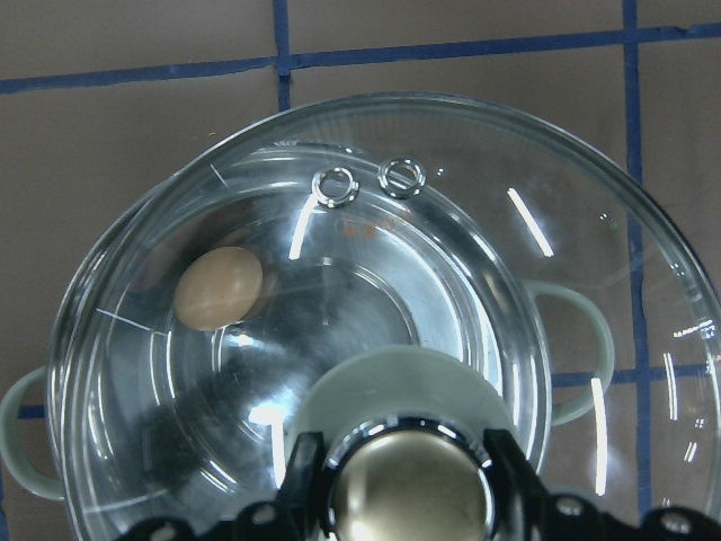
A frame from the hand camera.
### how far away is the point at (8,356) from the camera in this shot
No need to be exact. Don't use digits.
three hundred eighty-six millimetres

### how far away is the point at (693,36) from the camera in this shot
No need to be exact. Don't use digits.
three hundred sixty millimetres

### how far away is the point at (398,24) from the camera in this shot
No need to be exact. Don't use digits.
three hundred sixty-four millimetres

### how far away is the point at (33,216) from the camera in this shot
No need to be exact. Don't use digits.
three hundred seventy-nine millimetres

### how far away is the point at (138,500) from the camera in this shot
No need to be exact. Don't use digits.
two hundred four millimetres

### how far away is the point at (24,25) from the camera in this shot
No need to be exact. Don't use digits.
three hundred seventy millimetres

### What is the direct line distance between the point at (33,216) and the point at (24,25)? No need to be exact. Don't use digits.
one hundred thirty-six millimetres

### What depth does the camera see the point at (478,266) at? No need to be exact. Don't use digits.
two hundred forty-eight millimetres

